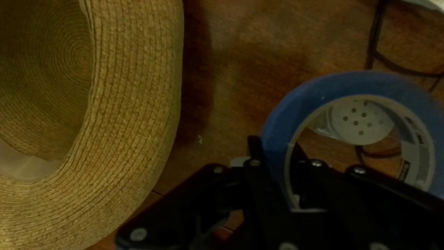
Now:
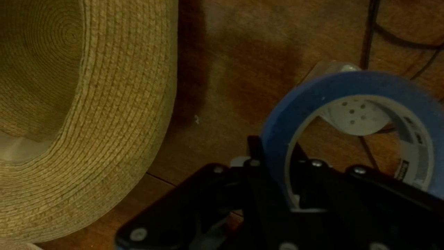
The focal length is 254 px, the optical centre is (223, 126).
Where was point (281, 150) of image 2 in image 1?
moved
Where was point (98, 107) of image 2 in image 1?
[105, 134]
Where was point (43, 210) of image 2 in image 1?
[49, 231]
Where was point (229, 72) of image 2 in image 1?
[233, 94]
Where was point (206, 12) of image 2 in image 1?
[211, 38]
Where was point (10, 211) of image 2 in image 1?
[19, 231]
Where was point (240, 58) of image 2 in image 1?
[243, 81]
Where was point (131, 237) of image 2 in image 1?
on the gripper
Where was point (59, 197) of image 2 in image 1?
[64, 219]
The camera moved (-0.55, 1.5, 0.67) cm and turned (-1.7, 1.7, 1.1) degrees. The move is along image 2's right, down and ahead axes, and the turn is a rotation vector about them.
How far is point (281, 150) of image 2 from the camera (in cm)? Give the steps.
In image 1: it moved, so can't triangulate
Estimated depth: about 14.3 cm
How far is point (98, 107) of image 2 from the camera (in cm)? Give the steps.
In image 1: (105, 134)
Lens distortion: small
Corrected for the turn = (105, 134) rotated by (1.7, -1.7, -1.1) degrees = (96, 129)
Parallax in y = 129 - 107 = 22 px
Pixels from centre = 129 - 126 = 3 px
Depth = (focal length * move down - pixels from centre * move ahead) / parallax = (254 * 1.5 - 3 * 0.67) / 22 = (381 - 2.01) / 22 = 378.99 / 22 = 17.2 cm
